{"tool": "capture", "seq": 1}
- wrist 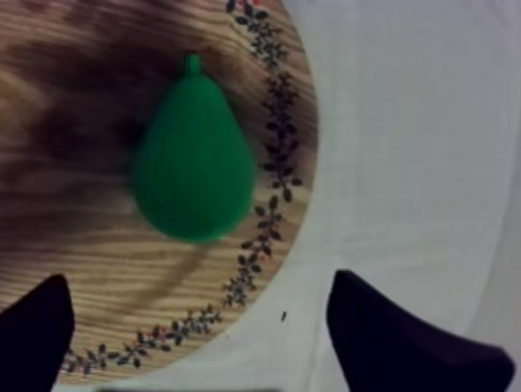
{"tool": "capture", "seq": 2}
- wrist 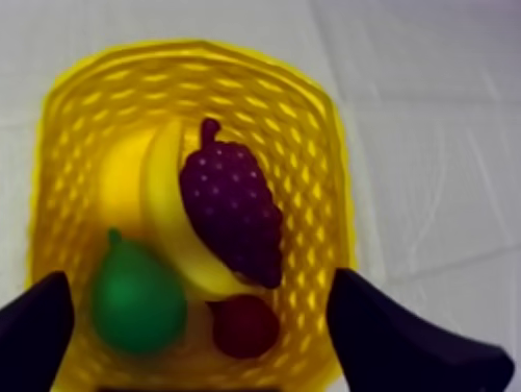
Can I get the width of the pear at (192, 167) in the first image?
56 mm
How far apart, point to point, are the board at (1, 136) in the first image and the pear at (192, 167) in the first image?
109 mm
